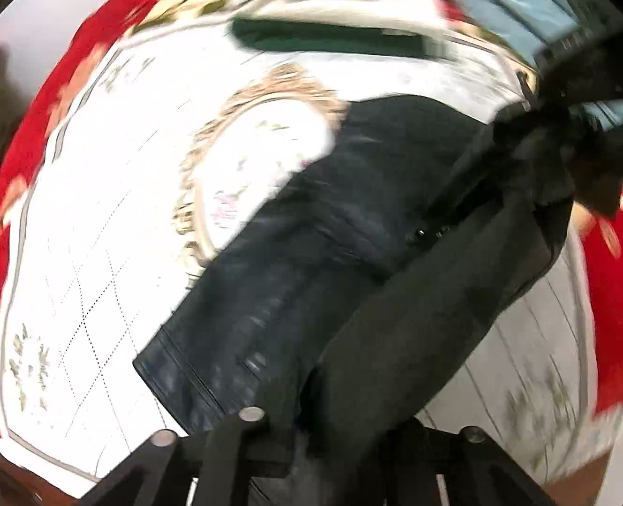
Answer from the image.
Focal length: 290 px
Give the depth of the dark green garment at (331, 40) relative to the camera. 13.8 inches
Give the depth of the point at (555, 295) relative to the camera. 9.8 inches
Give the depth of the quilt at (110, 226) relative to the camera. 11.6 inches
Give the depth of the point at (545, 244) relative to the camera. 2.6 inches
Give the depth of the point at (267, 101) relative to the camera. 13.5 inches
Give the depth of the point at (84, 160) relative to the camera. 12.9 inches
